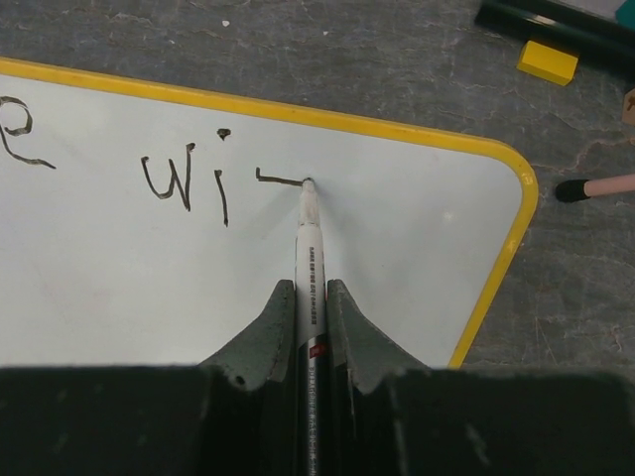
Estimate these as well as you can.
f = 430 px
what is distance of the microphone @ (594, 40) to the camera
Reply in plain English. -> That's 39.2 cm.
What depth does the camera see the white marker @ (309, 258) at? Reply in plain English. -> Estimated at 14.1 cm.
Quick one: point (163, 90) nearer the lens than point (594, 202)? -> Yes
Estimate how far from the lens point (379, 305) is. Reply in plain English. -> Maybe 21.8 cm.
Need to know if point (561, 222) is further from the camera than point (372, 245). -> Yes
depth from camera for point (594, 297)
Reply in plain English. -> Maybe 37.4 cm.
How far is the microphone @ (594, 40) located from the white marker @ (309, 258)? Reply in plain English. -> Best guess: 40.8 cm.
